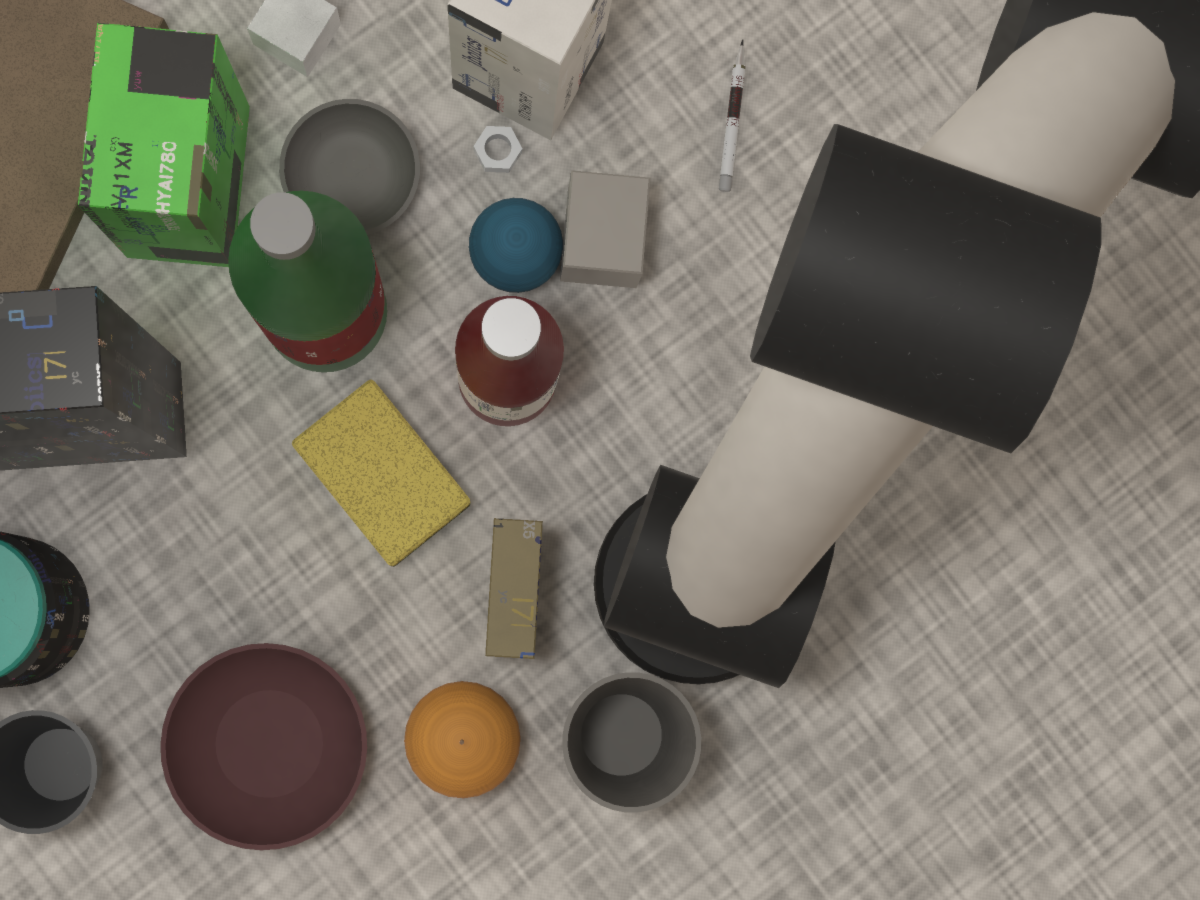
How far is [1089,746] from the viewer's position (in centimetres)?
143.0

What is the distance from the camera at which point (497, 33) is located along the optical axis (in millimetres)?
1257

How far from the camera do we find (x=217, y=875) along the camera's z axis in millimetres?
1399

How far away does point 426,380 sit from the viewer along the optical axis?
1429 mm

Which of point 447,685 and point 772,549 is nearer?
point 772,549

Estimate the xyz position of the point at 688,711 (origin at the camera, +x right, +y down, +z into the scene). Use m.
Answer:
(0.050, 0.146, 1.315)

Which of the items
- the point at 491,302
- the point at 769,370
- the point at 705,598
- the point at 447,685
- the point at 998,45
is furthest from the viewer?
the point at 447,685

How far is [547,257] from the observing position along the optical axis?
1391 millimetres

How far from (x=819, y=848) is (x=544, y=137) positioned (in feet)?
1.523

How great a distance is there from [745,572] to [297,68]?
0.495m

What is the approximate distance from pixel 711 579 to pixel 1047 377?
14.50 inches

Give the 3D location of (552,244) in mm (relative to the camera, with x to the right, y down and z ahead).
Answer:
(-28, -122, 1392)

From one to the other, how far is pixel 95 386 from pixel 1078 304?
1.653ft

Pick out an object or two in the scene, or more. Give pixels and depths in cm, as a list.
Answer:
- bottle [508,360]: 122.2 cm
- cup [45,771]: 139.5 cm

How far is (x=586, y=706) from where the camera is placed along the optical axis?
1369 millimetres

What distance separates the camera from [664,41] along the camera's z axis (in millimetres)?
1453

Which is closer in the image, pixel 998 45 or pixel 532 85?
pixel 998 45

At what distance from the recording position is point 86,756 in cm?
139.7
